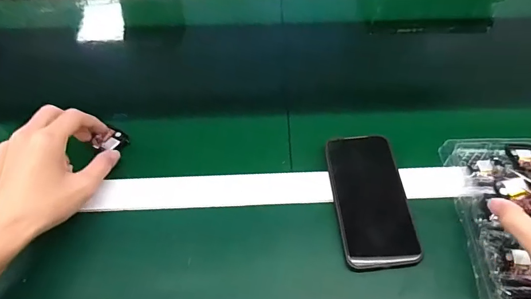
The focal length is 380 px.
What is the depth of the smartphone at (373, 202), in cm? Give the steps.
Opposite edges: (358, 136), (386, 269)
Actual size across the view ≈ 14.8 cm
Apparent size = sqrt((386 - 358)^2 + (269 - 136)^2) = 136 px
Depth = focal length * actual size / apparent size = 380 * 14.8 / 136 = 41.4 cm
